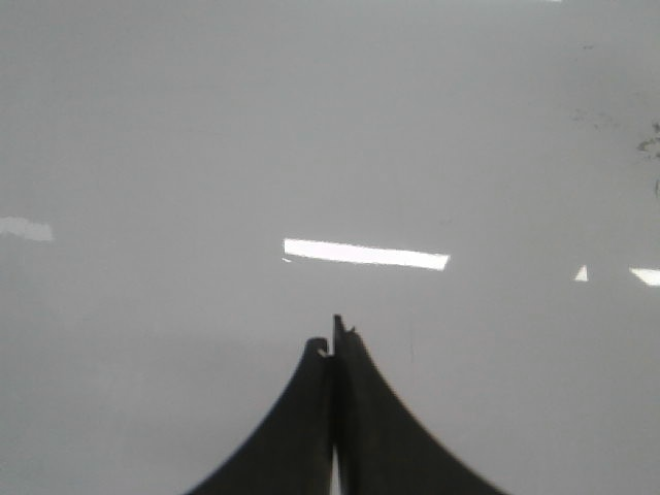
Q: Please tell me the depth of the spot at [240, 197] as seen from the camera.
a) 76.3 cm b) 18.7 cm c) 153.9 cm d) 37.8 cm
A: d)
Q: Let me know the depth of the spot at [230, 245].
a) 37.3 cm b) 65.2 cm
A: a)
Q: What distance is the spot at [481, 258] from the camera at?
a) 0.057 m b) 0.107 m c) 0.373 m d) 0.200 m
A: c)
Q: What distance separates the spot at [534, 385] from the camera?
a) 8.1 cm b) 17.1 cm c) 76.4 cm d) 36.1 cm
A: d)
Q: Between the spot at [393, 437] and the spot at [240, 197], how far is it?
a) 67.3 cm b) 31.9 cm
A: b)
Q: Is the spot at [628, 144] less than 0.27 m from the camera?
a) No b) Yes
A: a)
